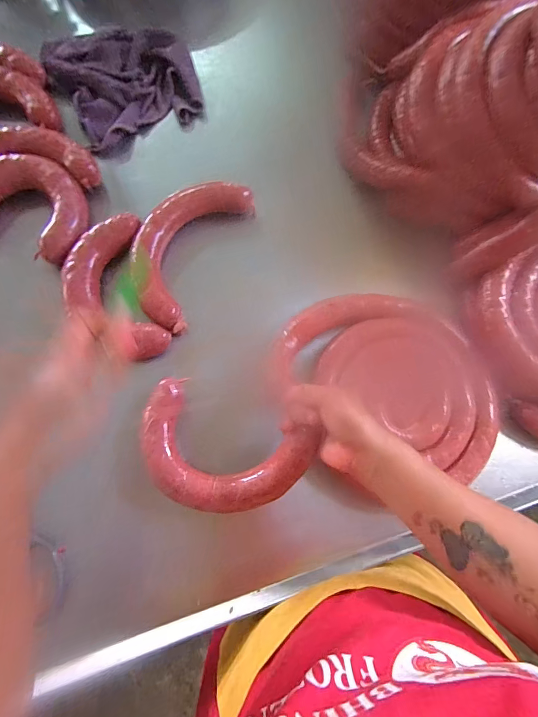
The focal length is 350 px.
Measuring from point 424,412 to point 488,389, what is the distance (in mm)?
103

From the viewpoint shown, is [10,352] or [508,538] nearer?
[508,538]

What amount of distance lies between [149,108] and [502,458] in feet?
2.389

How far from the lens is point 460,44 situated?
0.441m

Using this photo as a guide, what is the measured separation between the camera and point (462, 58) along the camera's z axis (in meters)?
0.444

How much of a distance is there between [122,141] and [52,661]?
66.0cm

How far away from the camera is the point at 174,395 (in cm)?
42.7

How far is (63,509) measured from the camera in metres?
0.391

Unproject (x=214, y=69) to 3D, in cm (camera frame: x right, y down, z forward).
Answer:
(-9.0, -48.0, 58.3)

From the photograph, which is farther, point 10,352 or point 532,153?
point 10,352

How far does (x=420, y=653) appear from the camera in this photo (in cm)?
24.1

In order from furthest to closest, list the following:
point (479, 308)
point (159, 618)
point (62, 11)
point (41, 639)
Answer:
point (62, 11) → point (479, 308) → point (159, 618) → point (41, 639)

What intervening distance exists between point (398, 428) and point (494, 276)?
25.5 cm

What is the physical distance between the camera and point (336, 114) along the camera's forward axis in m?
0.554

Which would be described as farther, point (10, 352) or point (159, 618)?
point (10, 352)

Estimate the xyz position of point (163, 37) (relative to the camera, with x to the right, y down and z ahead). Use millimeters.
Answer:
(-170, -518, 566)

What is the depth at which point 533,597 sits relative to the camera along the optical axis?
254 millimetres

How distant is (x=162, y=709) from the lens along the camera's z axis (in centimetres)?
39.4

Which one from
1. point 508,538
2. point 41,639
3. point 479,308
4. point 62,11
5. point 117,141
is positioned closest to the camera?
point 508,538

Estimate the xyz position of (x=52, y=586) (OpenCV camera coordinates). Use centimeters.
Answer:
(-22.7, 23.9, 36.8)

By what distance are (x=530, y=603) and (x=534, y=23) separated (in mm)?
583

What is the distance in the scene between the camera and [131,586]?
16.74 inches

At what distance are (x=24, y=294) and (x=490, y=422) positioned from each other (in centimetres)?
67.9
